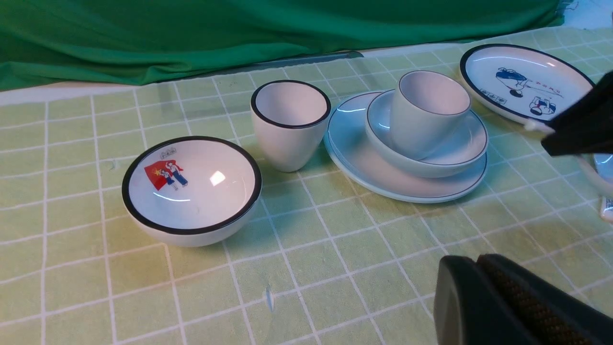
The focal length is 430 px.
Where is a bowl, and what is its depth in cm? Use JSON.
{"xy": [192, 180], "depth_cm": 41.1}
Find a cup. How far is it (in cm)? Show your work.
Position in the image: (290, 104)
Opposite edges: (290, 80), (290, 171)
Apparent span = 171 - 80 = 91 px
True span ≈ 9.2 cm
Distance = focal length × true span / apparent span = 430 × 9.2 / 91 = 43.5 cm
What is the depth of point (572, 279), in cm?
39.3
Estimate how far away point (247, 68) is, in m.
0.58
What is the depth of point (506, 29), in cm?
71.6
